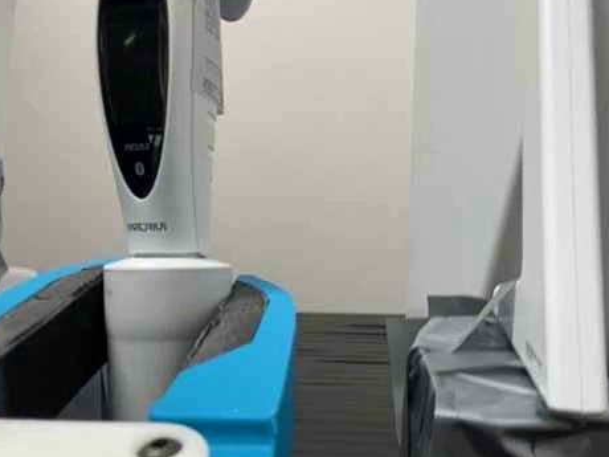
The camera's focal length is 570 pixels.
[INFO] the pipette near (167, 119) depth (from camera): 12 cm
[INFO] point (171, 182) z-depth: 12 cm
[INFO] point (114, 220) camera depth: 104 cm
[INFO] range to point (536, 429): 20 cm
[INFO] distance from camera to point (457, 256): 41 cm
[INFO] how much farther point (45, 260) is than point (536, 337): 84 cm
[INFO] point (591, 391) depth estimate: 20 cm
